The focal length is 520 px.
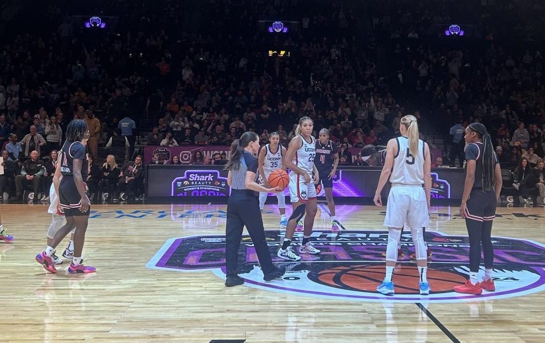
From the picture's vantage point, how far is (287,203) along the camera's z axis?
14.9 m

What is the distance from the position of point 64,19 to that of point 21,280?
19535mm

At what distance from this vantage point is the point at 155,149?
50.6 feet

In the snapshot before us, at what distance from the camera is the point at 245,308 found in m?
5.24

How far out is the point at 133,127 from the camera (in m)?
17.1

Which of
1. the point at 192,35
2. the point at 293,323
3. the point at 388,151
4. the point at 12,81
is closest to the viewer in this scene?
the point at 293,323

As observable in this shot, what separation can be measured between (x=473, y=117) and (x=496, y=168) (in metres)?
13.6

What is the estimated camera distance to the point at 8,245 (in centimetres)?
844

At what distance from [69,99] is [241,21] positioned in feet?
28.7

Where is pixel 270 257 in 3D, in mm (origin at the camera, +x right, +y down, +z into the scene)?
(-23, 1021, 6180)

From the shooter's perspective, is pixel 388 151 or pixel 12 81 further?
pixel 12 81

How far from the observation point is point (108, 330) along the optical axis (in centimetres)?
461

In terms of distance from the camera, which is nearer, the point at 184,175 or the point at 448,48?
the point at 184,175

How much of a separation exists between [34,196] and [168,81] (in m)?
8.18

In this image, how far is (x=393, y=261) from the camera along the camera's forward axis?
5676 mm

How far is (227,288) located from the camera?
600 centimetres

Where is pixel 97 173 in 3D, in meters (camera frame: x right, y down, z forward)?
(-4.96, 0.05, 14.80)

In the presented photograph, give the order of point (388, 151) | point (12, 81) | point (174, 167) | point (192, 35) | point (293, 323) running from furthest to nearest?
point (192, 35) > point (12, 81) > point (174, 167) > point (388, 151) > point (293, 323)

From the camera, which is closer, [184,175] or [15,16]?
[184,175]

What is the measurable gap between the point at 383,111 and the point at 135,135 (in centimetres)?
860

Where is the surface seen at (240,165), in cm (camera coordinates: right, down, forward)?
(-37, -6, 603)

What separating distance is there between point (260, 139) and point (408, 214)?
35.8 ft

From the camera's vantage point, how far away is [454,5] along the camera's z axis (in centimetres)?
2577
